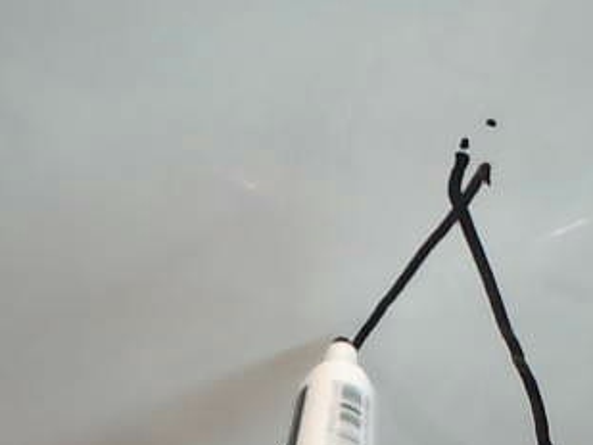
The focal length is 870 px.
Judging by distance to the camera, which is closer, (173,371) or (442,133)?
(442,133)

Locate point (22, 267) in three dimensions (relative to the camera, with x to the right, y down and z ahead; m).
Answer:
(-0.080, 0.013, 0.264)

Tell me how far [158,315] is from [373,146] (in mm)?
85

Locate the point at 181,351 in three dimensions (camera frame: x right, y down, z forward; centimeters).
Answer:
(-3.1, 3.5, 23.8)

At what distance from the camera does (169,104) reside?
0.709ft

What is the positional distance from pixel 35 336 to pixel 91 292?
0.032 metres

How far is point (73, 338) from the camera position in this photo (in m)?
0.260

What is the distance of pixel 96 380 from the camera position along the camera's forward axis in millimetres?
261

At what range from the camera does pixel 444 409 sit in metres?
0.197

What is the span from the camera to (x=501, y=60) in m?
0.167

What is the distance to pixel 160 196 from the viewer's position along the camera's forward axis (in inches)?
8.90

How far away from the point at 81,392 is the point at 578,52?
17.8 centimetres

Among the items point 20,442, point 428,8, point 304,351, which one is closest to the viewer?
point 428,8

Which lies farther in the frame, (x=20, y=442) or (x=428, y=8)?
(x=20, y=442)

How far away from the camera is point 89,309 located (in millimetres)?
253

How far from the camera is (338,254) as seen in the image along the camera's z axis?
0.201 meters

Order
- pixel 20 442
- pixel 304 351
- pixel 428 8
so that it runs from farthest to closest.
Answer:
pixel 20 442
pixel 304 351
pixel 428 8

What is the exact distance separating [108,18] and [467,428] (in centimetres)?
13.0

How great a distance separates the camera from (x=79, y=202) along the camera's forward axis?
0.242 meters

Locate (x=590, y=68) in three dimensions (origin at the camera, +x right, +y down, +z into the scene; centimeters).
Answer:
(5.4, -2.8, 15.8)

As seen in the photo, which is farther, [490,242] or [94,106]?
[94,106]

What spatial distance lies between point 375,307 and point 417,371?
1.8cm
